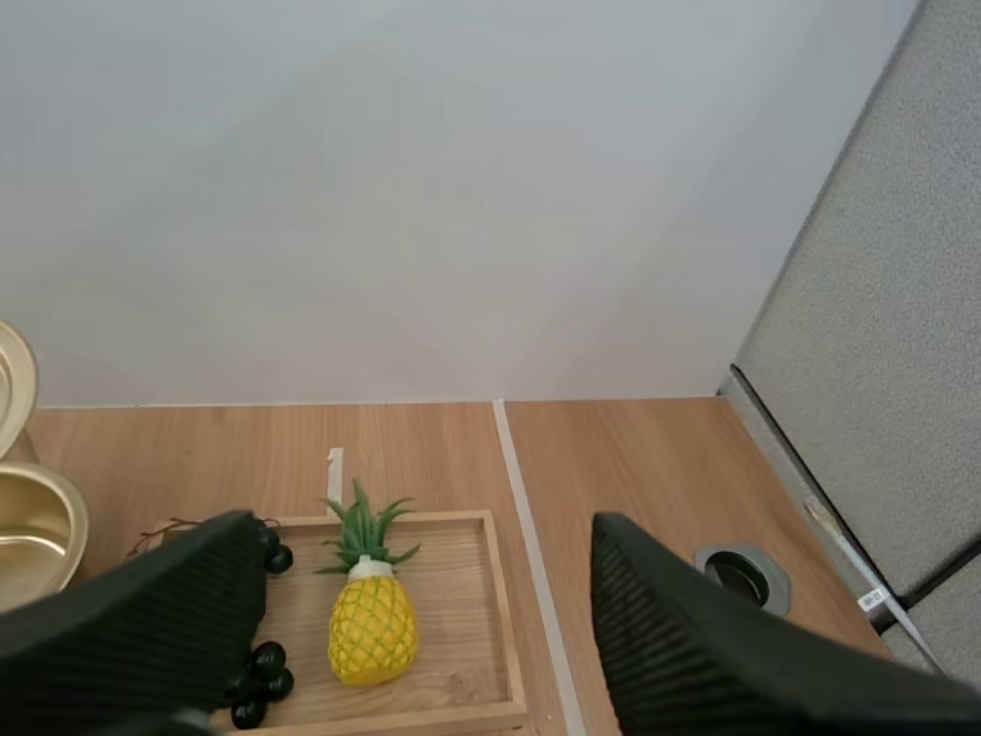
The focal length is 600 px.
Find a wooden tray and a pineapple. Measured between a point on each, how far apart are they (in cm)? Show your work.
Wooden tray: pixel (462, 689), depth ≈ 40.3 cm
Pineapple: pixel (373, 647), depth ≈ 36.4 cm
Offset in the image plane ≈ 7.0 cm
Depth offset = 40.3 − 36.4 = 3.9 cm
Total distance = √(offset in the image plane² + depth offset²) = √(7.0² + 3.9²) = 8.0 cm
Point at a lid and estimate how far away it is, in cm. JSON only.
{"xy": [19, 368], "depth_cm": 35.9}
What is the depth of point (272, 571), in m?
0.422
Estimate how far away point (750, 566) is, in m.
0.513
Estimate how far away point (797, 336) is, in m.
0.566
